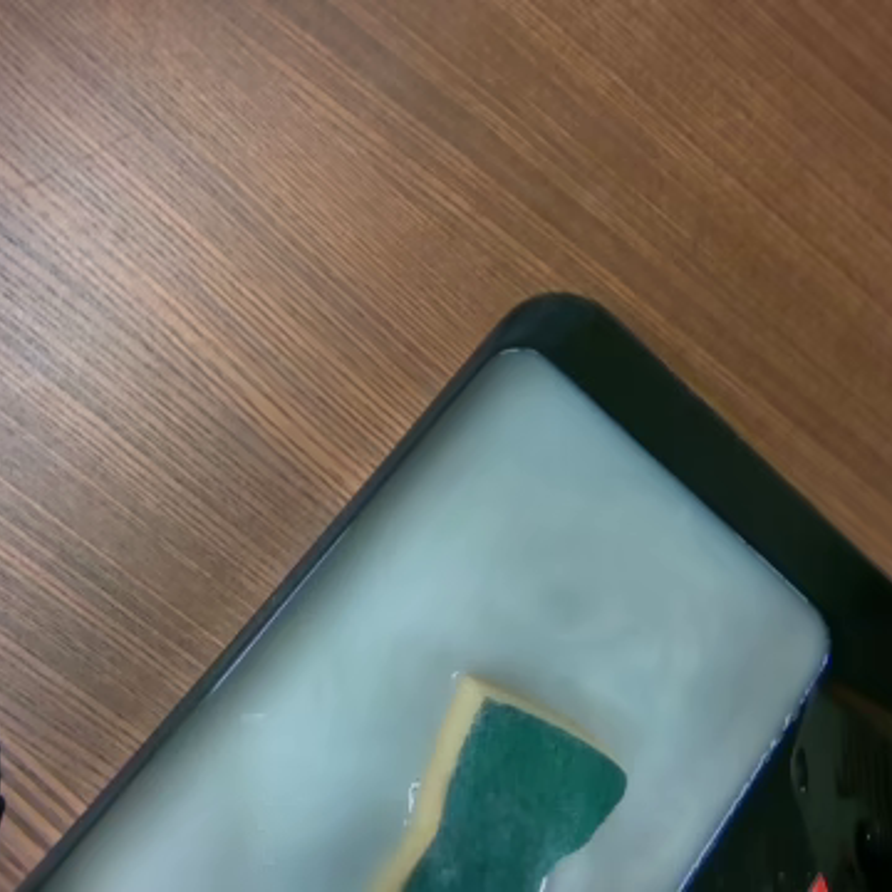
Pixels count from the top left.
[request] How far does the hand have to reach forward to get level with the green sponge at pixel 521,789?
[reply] About 10.0 centimeters, forward only.
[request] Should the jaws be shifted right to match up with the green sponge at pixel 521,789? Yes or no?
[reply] Yes
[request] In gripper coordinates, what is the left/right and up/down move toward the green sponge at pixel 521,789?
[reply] Move 3.8 centimeters right and 12.5 centimeters down.
